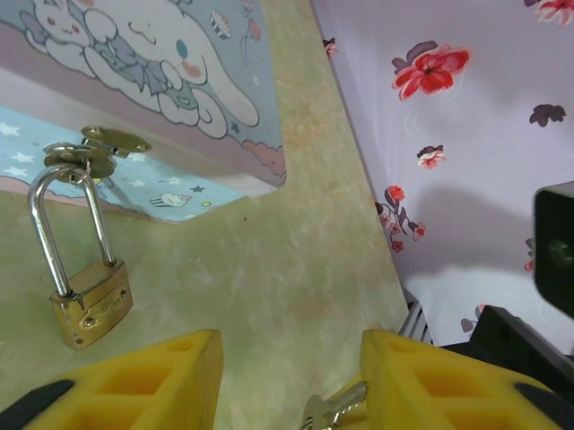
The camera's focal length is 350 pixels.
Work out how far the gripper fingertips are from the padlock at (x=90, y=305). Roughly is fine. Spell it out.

three inches

